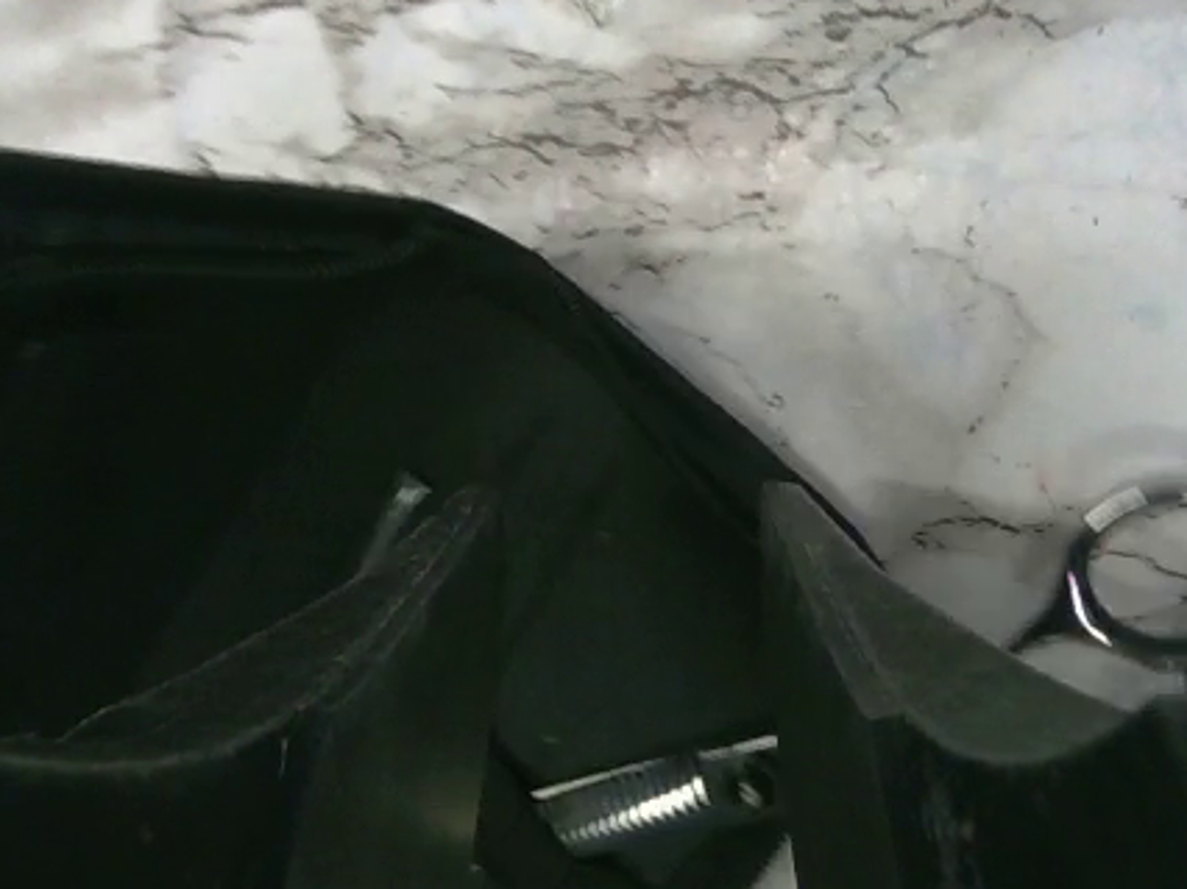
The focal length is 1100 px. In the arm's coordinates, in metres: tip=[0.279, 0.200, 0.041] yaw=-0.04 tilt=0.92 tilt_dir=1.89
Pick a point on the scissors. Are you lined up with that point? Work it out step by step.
Scissors: at (1076, 611)
Spot straight below the gripper: (705, 484)
Offset right in the picture ≈ 0.055 m
Offset up in the picture ≈ -0.017 m
Picture right, in the arm's axes = (cos(yaw), sin(yaw)) = (cos(-0.04), sin(-0.04)) = (0.999, -0.040)
Picture up, in the arm's axes = (-sin(yaw), cos(yaw)) = (0.040, 0.999)
Move = offset right × picture right + offset up × picture up = 0.055 × (0.999, -0.040) + (-0.017) × (0.040, 0.999) = (0.054, -0.019) m
Target = tip + move = (0.279, 0.200) + (0.054, -0.019) = (0.333, 0.181) m
Distance to move = √(0.054² + (-0.019)²) = 0.057 m
Lined up (within 0.02 m)? 0.057 ≥ 0.02, so no
